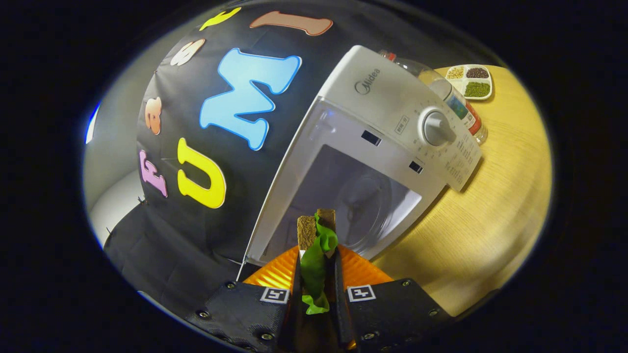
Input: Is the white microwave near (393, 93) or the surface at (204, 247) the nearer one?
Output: the white microwave near (393, 93)
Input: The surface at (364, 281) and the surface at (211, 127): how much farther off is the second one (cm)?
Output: 37.0 centimetres
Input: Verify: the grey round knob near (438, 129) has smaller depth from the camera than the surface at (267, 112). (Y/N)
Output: Y
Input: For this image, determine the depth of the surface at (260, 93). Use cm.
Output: 39.0 centimetres
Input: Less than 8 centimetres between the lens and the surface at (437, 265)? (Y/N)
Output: N
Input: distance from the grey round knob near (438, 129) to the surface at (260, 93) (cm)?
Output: 47.0 centimetres
